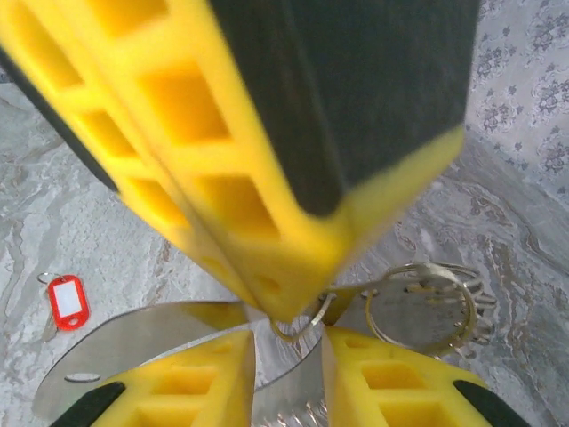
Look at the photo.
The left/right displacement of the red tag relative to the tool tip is 16.5 cm to the left.
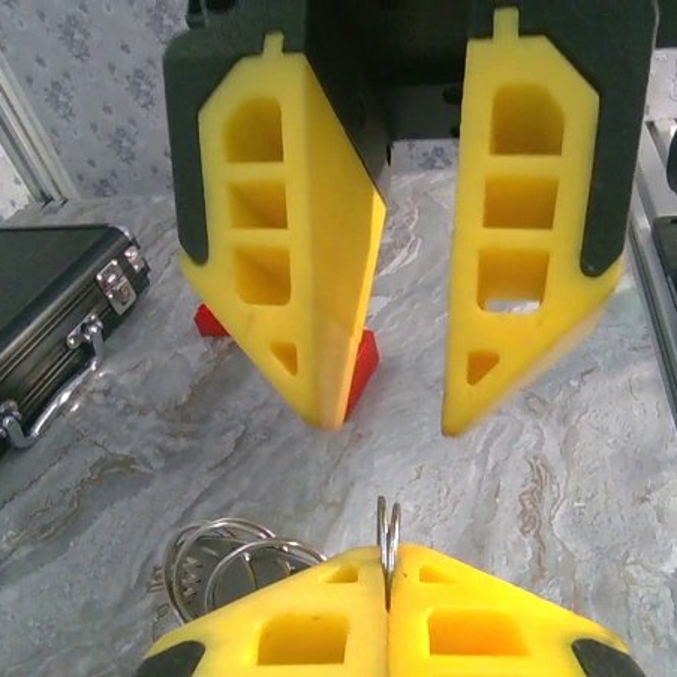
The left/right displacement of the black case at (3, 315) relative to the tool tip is 27.4 cm to the left.
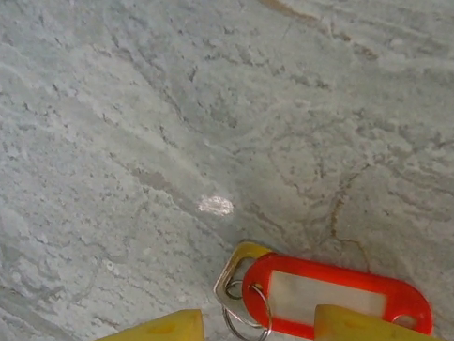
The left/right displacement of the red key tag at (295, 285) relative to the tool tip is 1.0 cm to the right.
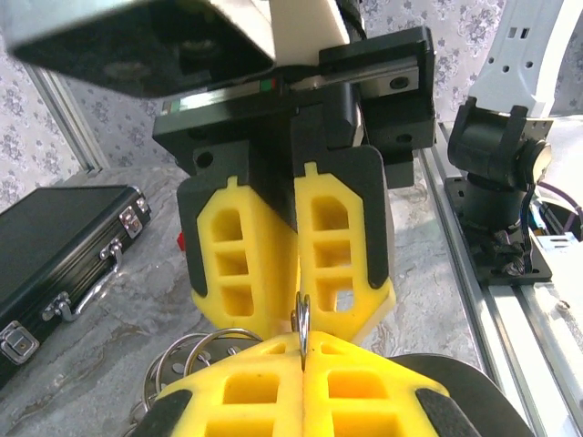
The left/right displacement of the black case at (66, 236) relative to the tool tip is 28.7 cm to the left.
